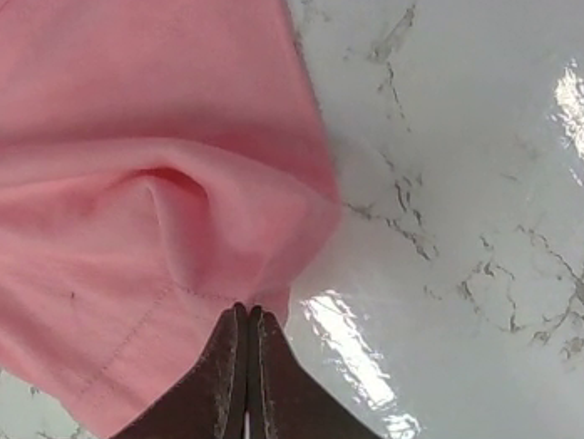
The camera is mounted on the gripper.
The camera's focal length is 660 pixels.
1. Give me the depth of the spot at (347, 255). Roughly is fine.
19 cm
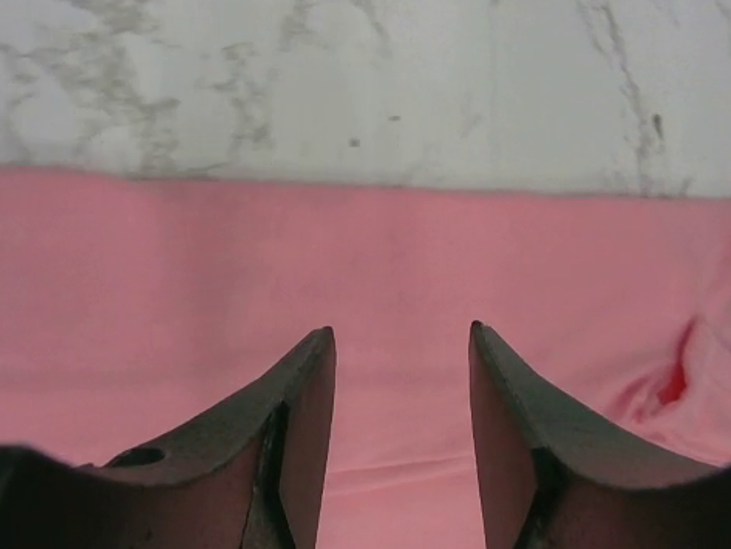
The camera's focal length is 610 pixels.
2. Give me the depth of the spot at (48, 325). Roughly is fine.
21 cm
